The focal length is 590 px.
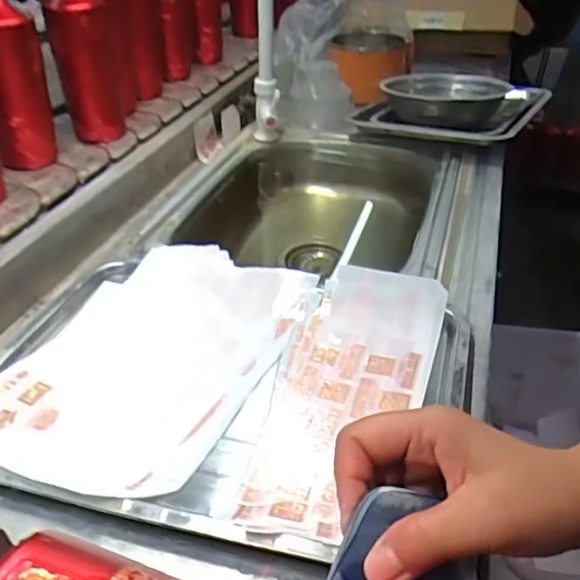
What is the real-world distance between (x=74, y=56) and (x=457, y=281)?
56.6 centimetres

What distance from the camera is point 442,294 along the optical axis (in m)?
0.53

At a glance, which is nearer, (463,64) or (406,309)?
(406,309)

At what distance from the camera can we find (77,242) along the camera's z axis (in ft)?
2.29

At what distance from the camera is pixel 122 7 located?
34.79 inches

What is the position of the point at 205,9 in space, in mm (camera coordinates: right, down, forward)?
(-148, -494, 1081)

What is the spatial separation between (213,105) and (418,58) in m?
0.51

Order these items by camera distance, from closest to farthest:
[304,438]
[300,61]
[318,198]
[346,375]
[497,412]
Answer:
[304,438] < [346,375] < [318,198] < [300,61] < [497,412]

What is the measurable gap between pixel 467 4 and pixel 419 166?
0.47 meters

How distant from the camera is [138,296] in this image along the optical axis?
58.1cm

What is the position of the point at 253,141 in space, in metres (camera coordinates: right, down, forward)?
(-0.054, -0.219, 0.895)

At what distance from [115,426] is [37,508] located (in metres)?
0.08

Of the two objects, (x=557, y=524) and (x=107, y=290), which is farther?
(x=107, y=290)

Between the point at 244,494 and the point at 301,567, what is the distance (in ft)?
0.20

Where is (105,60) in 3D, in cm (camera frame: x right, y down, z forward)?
(-25.6, -31.7, 85.0)

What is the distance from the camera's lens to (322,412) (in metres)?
0.45

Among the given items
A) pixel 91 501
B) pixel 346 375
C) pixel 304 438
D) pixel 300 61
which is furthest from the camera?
pixel 300 61

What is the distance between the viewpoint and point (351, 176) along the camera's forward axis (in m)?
0.93

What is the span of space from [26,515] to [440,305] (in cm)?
36.6

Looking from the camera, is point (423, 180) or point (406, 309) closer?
point (406, 309)

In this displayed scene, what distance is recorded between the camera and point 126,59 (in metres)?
0.92

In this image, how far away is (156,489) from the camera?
1.287ft

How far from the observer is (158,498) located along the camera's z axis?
0.39 m
